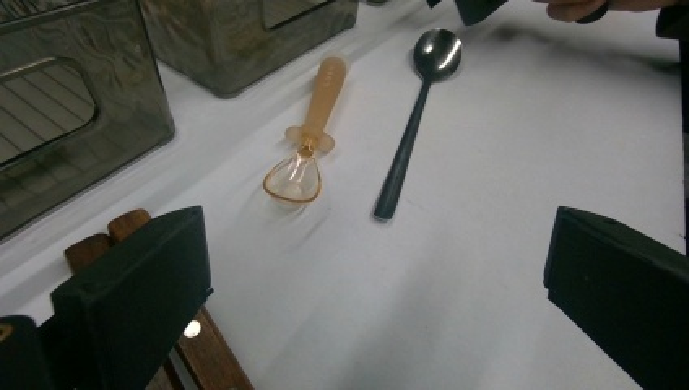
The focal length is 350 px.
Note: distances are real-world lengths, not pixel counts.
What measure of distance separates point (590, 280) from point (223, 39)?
0.20m

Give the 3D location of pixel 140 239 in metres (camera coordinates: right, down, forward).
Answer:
(-0.040, 0.009, 0.069)

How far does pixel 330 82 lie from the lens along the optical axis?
0.733 feet

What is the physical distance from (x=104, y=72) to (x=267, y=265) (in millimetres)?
103

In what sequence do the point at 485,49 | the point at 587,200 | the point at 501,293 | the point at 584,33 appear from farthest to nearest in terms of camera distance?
the point at 584,33 → the point at 485,49 → the point at 587,200 → the point at 501,293

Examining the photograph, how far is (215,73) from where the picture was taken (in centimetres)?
20.7

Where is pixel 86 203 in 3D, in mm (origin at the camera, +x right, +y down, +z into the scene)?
(-119, 4, 162)

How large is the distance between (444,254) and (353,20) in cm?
22.1

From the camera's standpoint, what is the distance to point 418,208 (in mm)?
183

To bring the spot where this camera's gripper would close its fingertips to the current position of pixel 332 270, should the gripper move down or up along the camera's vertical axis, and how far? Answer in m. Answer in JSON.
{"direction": "down", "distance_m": 0.025}

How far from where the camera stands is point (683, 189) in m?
0.22

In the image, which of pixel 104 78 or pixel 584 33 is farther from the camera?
pixel 584 33

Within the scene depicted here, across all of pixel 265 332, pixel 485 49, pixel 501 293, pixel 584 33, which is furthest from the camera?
pixel 584 33

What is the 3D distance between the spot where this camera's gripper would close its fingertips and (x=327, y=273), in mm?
51

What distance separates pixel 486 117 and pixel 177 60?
205 millimetres

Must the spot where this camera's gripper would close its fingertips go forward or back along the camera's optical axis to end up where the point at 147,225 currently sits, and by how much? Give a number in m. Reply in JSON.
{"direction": "back", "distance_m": 0.038}

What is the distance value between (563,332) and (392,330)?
74mm

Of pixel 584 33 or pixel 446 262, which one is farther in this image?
pixel 584 33

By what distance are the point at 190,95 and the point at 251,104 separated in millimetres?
38

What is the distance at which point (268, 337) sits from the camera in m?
0.13

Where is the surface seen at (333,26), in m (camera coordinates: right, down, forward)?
(-0.008, -0.133, 0.276)

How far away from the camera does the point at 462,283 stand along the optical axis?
15.8 cm

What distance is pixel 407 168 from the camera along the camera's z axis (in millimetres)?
200

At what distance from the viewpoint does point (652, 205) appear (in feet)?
0.67

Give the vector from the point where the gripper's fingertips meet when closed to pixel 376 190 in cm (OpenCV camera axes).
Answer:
(0.7, -1.0, 7.4)

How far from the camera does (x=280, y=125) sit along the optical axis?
0.693 feet
